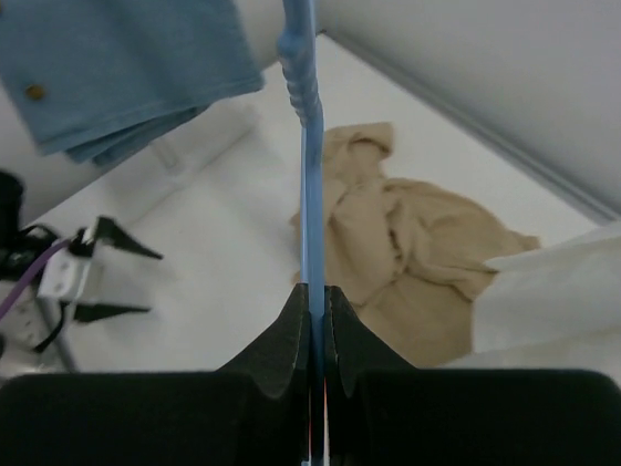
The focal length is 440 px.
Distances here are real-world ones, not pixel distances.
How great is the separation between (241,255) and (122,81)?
301 mm

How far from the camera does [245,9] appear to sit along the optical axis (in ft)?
2.887

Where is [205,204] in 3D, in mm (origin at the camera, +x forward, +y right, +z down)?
(743, -177, -49)

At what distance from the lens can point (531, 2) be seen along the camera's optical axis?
54.7cm

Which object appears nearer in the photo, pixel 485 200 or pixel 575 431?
pixel 575 431

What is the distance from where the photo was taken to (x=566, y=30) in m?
0.530

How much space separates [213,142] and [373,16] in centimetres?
38.5

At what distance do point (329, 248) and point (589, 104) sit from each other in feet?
1.311

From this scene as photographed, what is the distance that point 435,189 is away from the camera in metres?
0.660

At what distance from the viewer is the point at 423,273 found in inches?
22.91

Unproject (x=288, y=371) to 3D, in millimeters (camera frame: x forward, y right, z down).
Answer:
(77, -4, 24)

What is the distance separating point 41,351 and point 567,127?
0.831 metres

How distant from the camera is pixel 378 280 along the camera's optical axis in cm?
56.2

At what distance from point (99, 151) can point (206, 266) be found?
23.5 cm

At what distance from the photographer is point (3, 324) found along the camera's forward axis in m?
0.682

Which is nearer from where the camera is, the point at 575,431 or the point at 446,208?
the point at 575,431

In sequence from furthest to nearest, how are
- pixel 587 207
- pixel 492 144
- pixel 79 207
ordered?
pixel 79 207 → pixel 492 144 → pixel 587 207

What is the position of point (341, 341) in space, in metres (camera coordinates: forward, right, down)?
(0.093, 0.007, 0.023)

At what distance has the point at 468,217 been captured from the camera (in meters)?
0.629

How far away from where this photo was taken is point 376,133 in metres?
0.717

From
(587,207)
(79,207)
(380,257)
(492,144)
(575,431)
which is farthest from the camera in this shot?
(79,207)

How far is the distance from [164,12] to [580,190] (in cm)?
61.5
